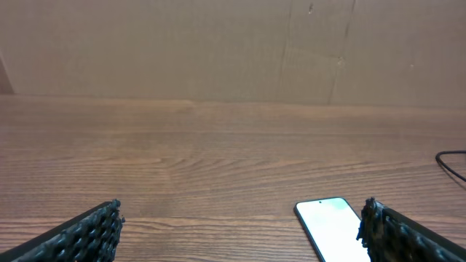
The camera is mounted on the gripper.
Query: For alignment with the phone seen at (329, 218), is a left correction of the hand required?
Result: No
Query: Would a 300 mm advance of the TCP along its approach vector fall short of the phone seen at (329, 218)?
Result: No
